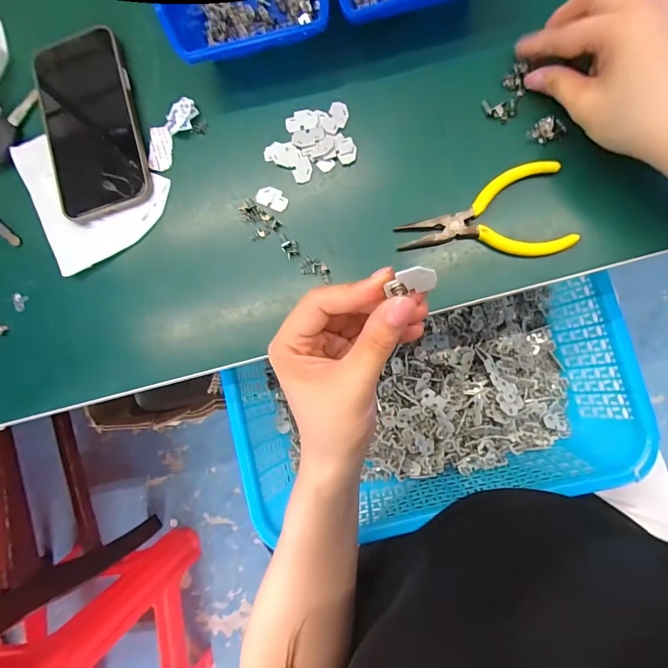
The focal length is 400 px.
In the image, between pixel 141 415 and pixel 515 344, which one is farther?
pixel 141 415

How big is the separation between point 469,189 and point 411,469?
10.80 inches

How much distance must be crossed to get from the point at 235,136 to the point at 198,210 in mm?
67

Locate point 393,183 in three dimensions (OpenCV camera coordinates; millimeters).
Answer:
(46, -117, 312)

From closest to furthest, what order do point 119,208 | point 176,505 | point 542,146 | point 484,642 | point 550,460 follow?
point 484,642 < point 542,146 < point 119,208 < point 550,460 < point 176,505

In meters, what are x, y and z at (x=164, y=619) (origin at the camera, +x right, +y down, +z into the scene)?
(-0.373, 0.630, 0.886)

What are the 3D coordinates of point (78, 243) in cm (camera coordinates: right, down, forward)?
(-21.3, -7.5, 33.6)

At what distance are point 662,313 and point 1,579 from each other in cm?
140.0

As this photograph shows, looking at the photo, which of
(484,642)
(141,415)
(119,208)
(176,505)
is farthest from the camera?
(176,505)

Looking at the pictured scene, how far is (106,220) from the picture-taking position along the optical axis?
0.337 metres

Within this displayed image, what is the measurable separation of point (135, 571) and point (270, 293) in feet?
2.932

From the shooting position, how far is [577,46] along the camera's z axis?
0.831ft

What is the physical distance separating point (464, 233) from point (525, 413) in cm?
21.4

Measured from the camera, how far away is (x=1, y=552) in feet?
2.140

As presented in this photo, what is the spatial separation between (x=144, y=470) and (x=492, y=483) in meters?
0.989

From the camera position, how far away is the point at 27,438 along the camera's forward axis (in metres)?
1.001

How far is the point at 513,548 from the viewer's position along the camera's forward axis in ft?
0.964

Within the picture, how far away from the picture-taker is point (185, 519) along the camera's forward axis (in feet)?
3.401

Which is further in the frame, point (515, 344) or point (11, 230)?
point (515, 344)

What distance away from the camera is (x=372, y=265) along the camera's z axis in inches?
12.19

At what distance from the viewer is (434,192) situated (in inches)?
12.21

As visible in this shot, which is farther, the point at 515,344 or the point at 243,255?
the point at 515,344

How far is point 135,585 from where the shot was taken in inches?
33.91
